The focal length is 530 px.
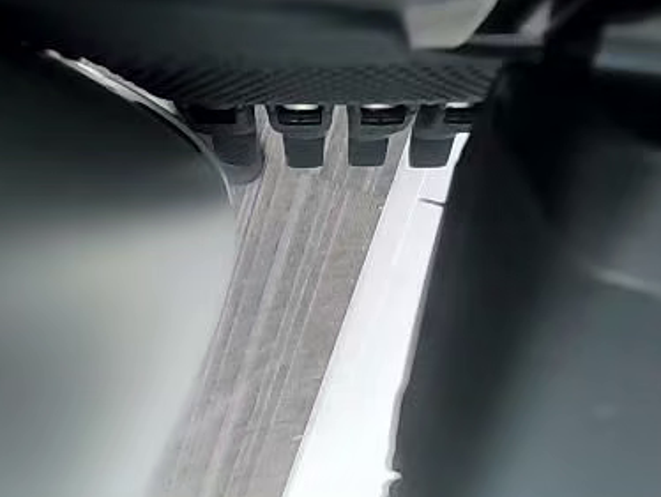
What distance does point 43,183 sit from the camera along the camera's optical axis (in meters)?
0.067

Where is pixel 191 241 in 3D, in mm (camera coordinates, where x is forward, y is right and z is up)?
(98, -26, 1)

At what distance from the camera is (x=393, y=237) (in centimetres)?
60.1

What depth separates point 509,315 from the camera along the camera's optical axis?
5.3cm

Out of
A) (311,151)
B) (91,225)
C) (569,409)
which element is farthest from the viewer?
(311,151)

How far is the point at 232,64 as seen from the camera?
7.1cm

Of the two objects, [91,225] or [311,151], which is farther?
[311,151]

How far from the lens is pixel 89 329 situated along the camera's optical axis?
7.5cm

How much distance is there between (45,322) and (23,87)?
0.098 ft

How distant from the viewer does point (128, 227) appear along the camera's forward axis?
0.264ft

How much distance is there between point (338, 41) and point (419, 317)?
37mm

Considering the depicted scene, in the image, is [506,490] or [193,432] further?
[193,432]

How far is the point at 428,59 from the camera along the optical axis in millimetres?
66

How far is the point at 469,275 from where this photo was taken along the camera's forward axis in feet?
0.198

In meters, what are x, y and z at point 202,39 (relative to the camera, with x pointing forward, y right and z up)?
(0.063, -0.015, 0.025)

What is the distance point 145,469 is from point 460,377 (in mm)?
64

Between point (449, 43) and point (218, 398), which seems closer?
point (449, 43)

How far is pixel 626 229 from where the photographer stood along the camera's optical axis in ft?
0.145

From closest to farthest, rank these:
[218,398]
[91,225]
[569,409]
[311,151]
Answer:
[569,409]
[91,225]
[311,151]
[218,398]

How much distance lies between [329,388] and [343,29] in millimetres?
642

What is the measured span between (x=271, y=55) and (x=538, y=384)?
50 mm

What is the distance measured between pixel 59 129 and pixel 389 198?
0.591 meters

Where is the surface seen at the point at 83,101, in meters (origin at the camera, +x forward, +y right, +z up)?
(0.073, -0.034, 0.020)
